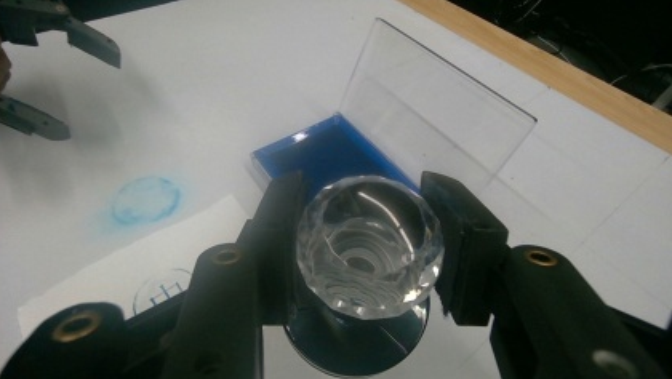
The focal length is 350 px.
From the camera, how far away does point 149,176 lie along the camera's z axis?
273 millimetres

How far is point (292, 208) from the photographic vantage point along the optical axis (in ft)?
0.285

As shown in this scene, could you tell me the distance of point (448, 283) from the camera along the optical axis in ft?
0.277

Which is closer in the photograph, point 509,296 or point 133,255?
point 509,296

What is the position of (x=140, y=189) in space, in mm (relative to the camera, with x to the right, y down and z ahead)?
(-150, 0, 265)

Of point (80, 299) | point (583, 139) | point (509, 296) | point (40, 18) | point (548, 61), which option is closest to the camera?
point (509, 296)

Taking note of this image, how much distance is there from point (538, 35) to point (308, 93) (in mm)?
1887

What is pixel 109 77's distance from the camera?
34.8 centimetres

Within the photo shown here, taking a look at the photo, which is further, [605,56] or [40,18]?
[605,56]

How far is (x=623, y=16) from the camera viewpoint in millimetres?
1463

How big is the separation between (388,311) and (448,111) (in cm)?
19.7

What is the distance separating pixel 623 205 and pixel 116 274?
376 millimetres

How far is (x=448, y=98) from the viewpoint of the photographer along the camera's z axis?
241 millimetres

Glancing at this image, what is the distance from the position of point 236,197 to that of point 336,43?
0.237 meters

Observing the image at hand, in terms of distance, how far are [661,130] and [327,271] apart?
0.444m

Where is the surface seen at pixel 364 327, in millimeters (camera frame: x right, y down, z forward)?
(7, 36, 92)

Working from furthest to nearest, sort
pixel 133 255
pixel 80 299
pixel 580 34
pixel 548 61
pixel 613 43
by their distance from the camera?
pixel 580 34 > pixel 613 43 > pixel 548 61 > pixel 133 255 > pixel 80 299

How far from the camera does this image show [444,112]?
0.249m

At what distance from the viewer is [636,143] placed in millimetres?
319

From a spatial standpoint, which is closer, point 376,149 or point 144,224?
point 144,224

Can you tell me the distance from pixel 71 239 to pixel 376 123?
0.247m

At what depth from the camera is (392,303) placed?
80mm

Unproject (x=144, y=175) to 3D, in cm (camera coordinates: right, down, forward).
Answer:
(-15.2, -1.1, 27.4)
